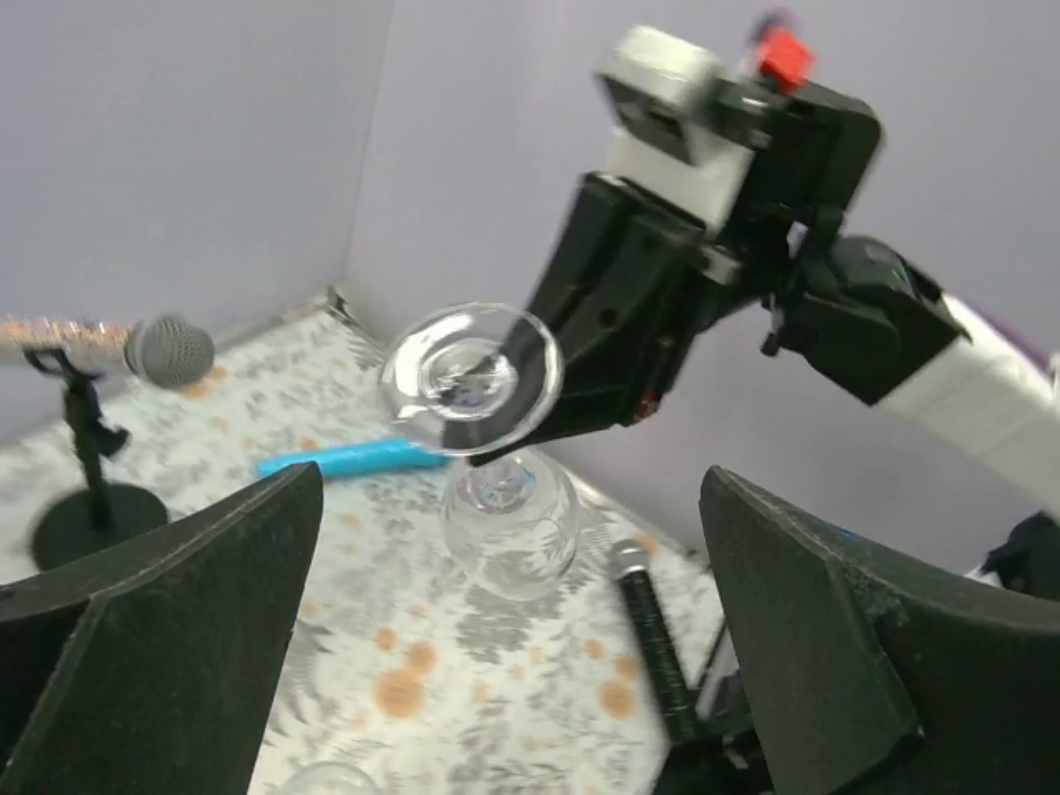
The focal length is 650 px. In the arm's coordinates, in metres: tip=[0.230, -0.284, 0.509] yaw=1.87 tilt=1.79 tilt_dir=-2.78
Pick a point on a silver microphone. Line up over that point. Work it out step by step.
Silver microphone: at (168, 351)
Spot straight below the gripper: below the image
Offset right in the image ≈ -0.181 m
Offset up in the image ≈ 0.250 m
Image right, in the arm's axes = (cos(yaw), sin(yaw)) = (cos(1.87), sin(1.87)) = (-0.295, 0.956)
Image up, in the arm's axes = (-sin(yaw), cos(yaw)) = (-0.956, -0.295)
Move = offset right × image right + offset up × image up = -0.181 × (-0.295, 0.956) + 0.250 × (-0.956, -0.295) = (-0.186, -0.247) m
New position = tip + move = (0.230, -0.284) + (-0.186, -0.247) = (0.044, -0.531) m
Distance to move = √((-0.186)² + (-0.247)²) = 0.309 m
Lined up already (within 0.02 m)? 0.309 ≥ 0.02, so no
